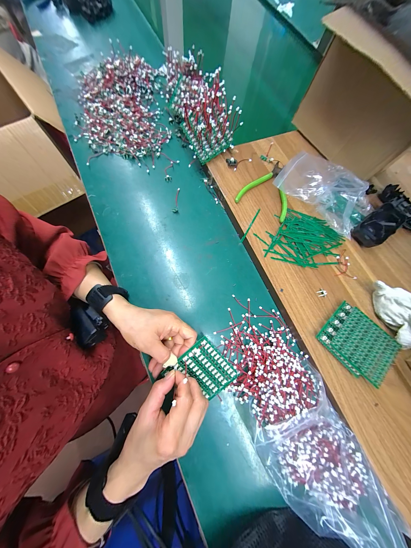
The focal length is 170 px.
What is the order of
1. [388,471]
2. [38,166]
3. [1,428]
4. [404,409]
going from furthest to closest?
[38,166], [404,409], [388,471], [1,428]

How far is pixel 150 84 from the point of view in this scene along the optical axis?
0.477 m

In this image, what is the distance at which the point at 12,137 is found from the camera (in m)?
0.398

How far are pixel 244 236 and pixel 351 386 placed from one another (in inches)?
11.75

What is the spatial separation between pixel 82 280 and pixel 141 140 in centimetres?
35.8

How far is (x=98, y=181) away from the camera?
38.0cm

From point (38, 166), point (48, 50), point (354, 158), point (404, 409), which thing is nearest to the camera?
point (404, 409)

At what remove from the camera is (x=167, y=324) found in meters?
0.244

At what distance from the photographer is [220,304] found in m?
0.320

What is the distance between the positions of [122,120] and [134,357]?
55.5cm

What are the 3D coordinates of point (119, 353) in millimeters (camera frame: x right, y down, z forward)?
(-186, 171, 374)

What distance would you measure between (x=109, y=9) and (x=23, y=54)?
1.757 ft

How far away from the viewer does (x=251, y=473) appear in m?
0.248

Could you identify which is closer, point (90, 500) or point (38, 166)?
point (90, 500)

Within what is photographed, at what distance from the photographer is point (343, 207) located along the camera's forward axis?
323 millimetres

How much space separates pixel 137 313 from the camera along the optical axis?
0.247 metres

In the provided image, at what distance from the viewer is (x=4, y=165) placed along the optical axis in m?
0.403

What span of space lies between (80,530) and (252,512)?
0.210m

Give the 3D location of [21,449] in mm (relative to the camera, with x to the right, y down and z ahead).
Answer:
(-169, 160, 159)

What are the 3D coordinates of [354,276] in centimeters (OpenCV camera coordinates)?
(27.8, 0.4, 32.5)

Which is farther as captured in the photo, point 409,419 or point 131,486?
point 409,419

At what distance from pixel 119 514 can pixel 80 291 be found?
269 mm

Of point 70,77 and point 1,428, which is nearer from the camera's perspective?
point 1,428
